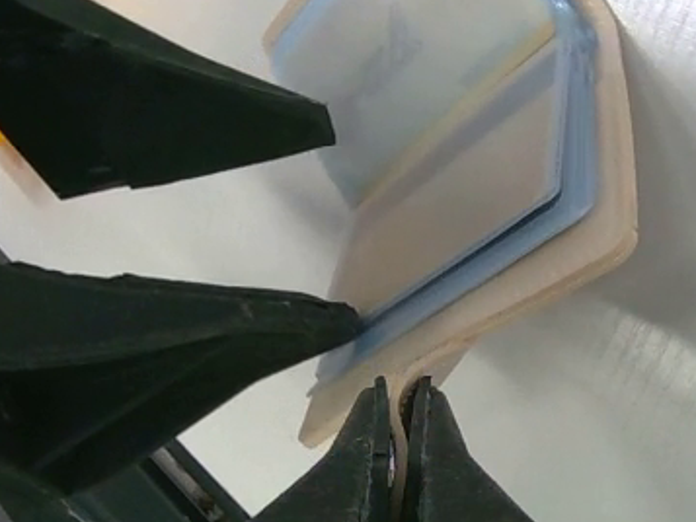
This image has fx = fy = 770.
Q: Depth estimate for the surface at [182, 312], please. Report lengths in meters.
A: 0.156 meters
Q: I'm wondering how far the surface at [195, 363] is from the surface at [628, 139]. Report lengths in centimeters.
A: 10.3 centimeters
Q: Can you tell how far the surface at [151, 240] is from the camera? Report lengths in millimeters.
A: 338 millimeters
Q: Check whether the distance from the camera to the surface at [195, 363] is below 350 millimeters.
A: yes
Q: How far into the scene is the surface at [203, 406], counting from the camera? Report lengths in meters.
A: 0.187 meters
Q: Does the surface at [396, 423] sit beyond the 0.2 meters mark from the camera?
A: no
